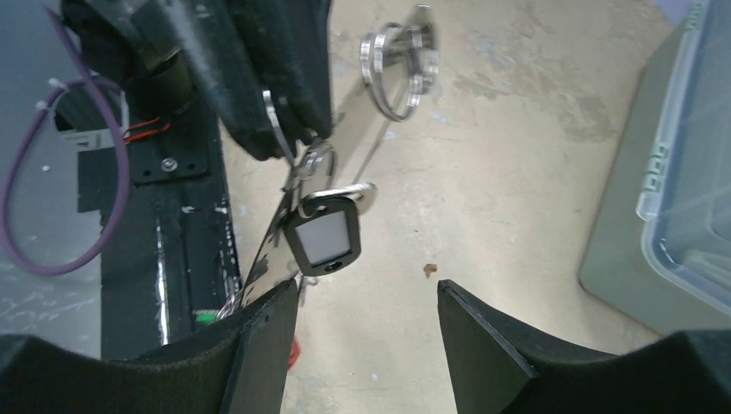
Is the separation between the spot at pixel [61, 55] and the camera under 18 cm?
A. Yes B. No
B

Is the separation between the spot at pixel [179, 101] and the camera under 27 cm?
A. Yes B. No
B

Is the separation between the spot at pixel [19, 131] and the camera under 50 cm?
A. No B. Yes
B

